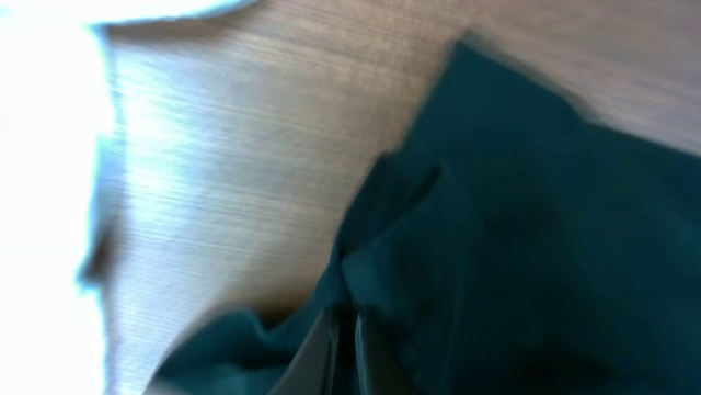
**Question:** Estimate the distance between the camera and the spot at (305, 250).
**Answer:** That's 5.9 inches.

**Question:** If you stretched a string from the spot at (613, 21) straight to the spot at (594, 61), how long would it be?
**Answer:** roughly 0.8 inches

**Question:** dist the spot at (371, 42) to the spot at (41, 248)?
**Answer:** Roughly 6.0 inches.

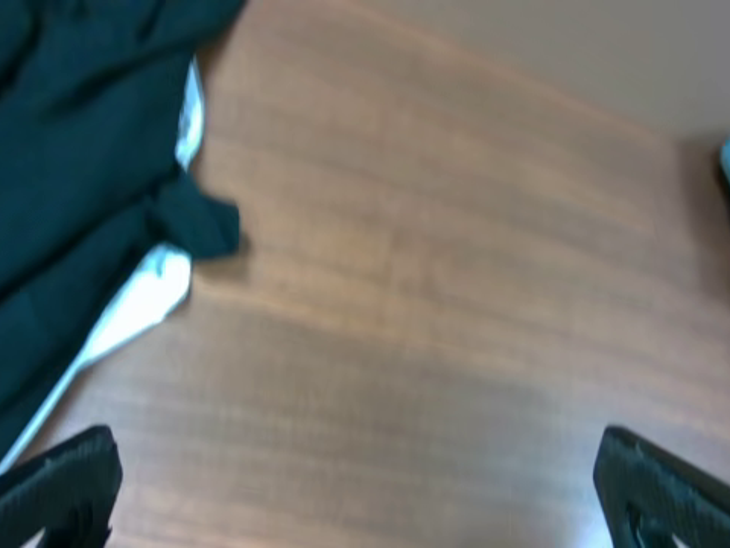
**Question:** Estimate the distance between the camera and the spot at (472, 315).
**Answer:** That's 15.5 inches.

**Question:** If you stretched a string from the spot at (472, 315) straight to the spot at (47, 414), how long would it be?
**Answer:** roughly 11.5 inches

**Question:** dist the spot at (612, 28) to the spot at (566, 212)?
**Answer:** Roughly 8.2 inches.

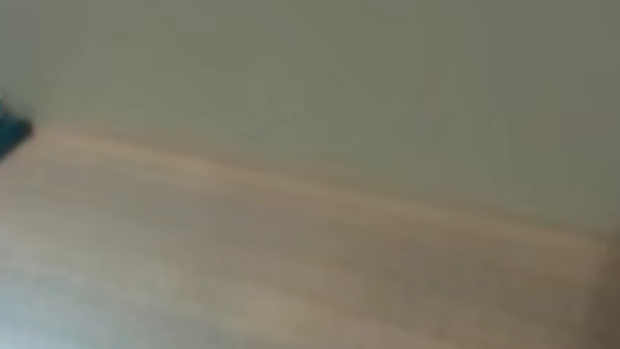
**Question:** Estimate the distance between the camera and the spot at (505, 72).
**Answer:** That's 19.6 inches.

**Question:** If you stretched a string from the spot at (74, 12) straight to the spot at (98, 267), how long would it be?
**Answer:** roughly 8.9 inches

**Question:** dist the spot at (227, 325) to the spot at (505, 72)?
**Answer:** Roughly 10.0 inches.

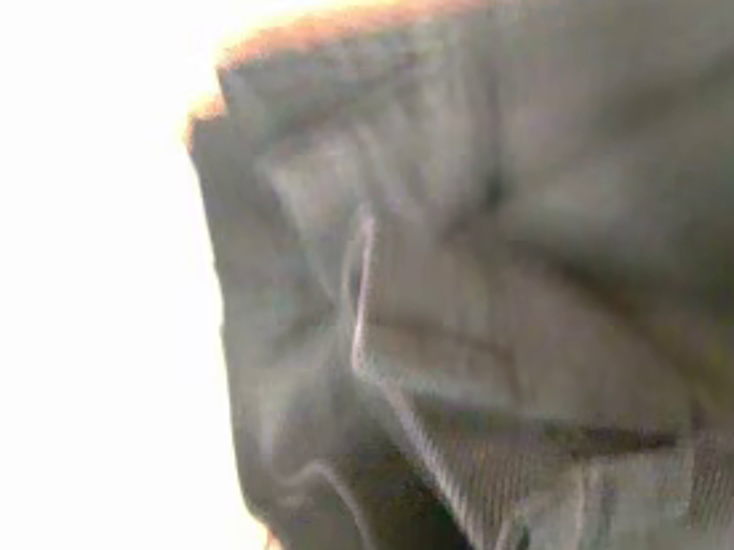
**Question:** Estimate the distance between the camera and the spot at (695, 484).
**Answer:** That's 5.6 inches.

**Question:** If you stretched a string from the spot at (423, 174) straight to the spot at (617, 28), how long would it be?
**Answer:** roughly 1.9 inches

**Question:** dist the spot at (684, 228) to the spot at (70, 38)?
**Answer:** Roughly 5.2 inches.

